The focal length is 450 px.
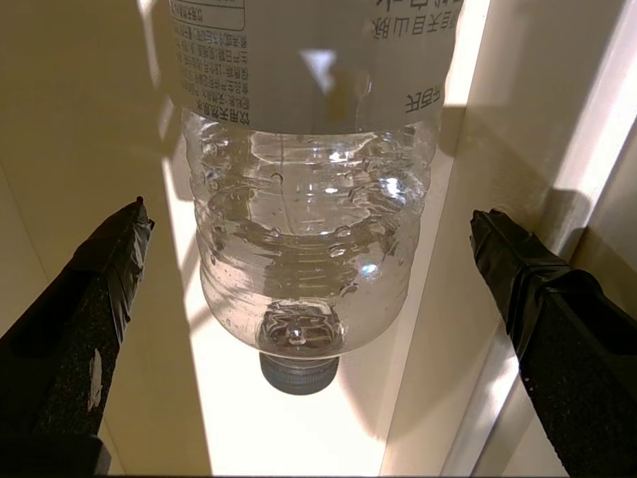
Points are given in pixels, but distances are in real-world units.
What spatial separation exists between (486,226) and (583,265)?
0.025m

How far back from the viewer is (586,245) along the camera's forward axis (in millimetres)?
119

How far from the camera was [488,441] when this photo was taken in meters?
0.170

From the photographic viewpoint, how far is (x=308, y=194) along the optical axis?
104 millimetres

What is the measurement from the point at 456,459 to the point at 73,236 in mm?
182

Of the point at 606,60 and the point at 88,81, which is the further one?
the point at 88,81

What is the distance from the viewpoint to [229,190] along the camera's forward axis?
0.108 metres

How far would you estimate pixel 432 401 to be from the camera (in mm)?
207

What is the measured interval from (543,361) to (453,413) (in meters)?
0.097

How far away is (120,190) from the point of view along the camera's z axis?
0.545 ft

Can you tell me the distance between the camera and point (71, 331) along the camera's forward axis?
0.074 metres

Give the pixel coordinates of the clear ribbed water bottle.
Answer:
(307,240)

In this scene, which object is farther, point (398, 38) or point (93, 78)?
point (93, 78)

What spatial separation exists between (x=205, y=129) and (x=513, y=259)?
0.260 feet

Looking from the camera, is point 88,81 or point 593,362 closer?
point 593,362

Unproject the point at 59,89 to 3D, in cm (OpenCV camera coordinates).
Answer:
(-8.8, -5.1, 14.4)

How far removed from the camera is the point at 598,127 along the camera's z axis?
0.108m

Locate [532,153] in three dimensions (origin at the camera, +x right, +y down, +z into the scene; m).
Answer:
(0.057, -0.023, 0.126)
